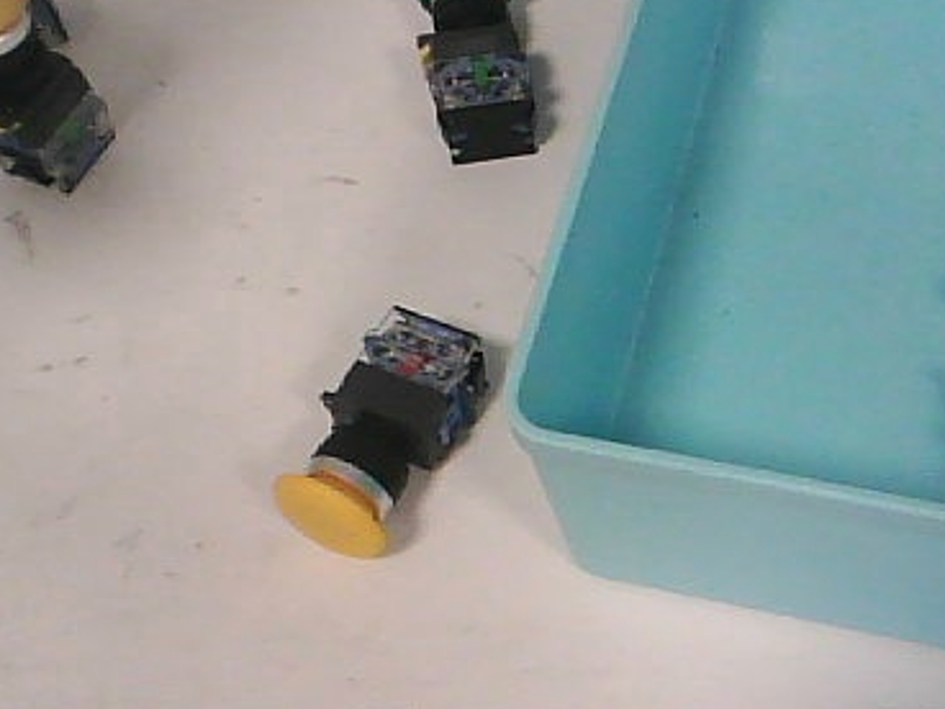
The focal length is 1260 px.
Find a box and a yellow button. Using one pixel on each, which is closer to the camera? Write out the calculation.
Box: pixel (871, 124), depth: about 48.2 cm
Yellow button: pixel (324, 504), depth: about 39.0 cm
Compare the depths: 39.0 < 48.2
Answer: yellow button
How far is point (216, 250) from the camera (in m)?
0.466
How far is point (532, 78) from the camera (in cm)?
50.5
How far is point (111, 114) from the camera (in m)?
0.495
